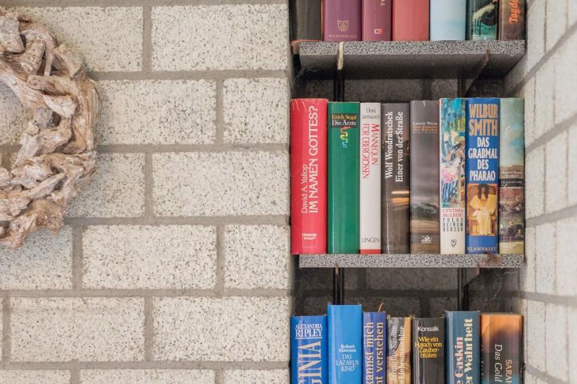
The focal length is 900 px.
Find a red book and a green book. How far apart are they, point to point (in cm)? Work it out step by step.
Red book: at (308, 176), depth ≈ 125.7 cm
Green book: at (343, 178), depth ≈ 125.8 cm
Gap in the image plane ≈ 5.0 cm
Depth gap = 125.8 - 125.7 = 0.1 cm
Total distance = √(gap in the image plane² + depth gap²) = √(5.0² + 0.1²) = 5.0 cm
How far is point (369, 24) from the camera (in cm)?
125.2
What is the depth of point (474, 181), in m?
1.253
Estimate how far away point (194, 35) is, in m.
1.237
